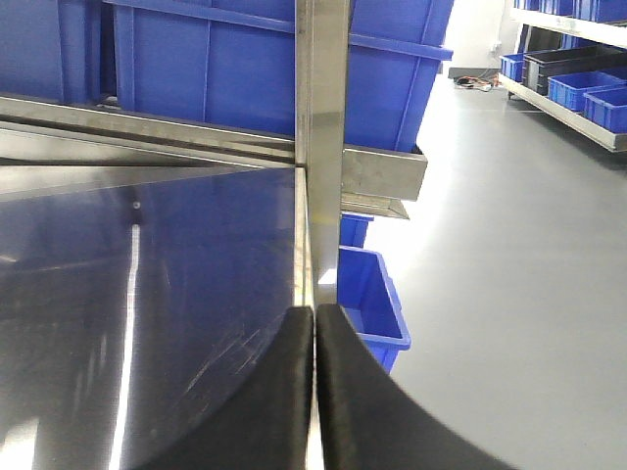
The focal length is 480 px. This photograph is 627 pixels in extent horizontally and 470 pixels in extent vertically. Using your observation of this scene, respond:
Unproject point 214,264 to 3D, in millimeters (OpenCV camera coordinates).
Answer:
(-87, 39, 423)

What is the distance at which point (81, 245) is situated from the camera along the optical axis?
1.466 ft

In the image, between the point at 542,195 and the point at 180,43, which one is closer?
the point at 180,43

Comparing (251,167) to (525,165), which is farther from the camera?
(525,165)

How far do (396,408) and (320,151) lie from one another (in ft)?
1.925

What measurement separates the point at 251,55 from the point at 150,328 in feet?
1.511

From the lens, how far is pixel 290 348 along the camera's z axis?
0.094 metres

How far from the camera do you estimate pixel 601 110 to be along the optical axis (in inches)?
115.47

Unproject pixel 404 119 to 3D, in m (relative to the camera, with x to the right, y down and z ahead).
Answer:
(0.137, -0.151, 0.733)

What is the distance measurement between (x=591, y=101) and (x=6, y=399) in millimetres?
3434

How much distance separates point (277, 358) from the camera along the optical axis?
0.090 metres

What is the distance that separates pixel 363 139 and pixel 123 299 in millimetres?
475

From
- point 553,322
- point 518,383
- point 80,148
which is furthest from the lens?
point 553,322

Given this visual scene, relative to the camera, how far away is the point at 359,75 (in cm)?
70.3

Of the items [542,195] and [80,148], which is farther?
[542,195]

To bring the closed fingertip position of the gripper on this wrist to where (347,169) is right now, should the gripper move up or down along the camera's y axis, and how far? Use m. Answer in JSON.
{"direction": "up", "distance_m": 0.104}

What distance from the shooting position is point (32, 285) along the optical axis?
0.384 m

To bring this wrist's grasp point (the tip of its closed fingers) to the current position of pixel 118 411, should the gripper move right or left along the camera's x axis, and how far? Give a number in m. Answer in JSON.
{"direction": "left", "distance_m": 0.109}

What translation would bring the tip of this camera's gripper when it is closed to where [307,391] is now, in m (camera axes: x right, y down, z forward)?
(-0.001, 0.000, -0.036)

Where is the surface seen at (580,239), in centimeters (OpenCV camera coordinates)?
(111.9, 8.2, 205.2)

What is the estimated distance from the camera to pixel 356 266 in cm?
125.3

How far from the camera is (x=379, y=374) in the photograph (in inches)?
3.32

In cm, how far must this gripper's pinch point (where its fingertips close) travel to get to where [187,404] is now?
18.9

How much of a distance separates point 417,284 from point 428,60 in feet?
3.716

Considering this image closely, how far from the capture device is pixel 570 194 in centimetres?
246.9

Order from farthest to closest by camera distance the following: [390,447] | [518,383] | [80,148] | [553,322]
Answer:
[553,322] → [518,383] → [80,148] → [390,447]

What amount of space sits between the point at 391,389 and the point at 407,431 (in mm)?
13
